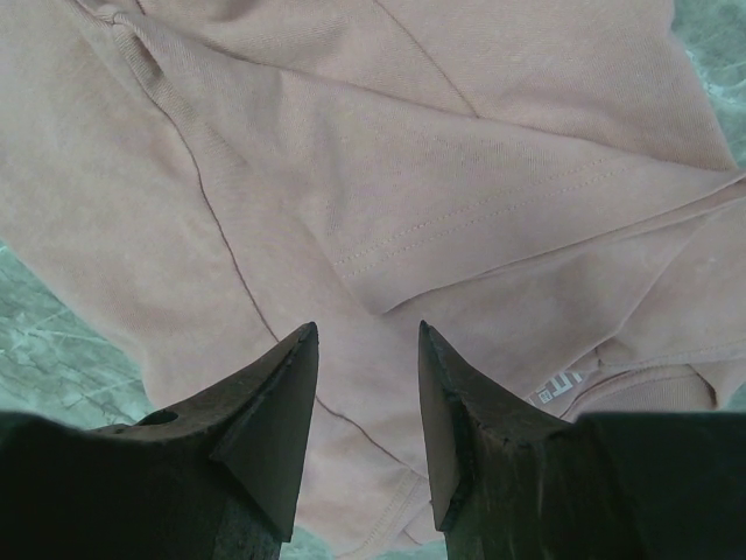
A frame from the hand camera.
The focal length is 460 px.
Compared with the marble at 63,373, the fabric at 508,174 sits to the right in the photo.
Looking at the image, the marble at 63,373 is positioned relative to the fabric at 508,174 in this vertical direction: down.
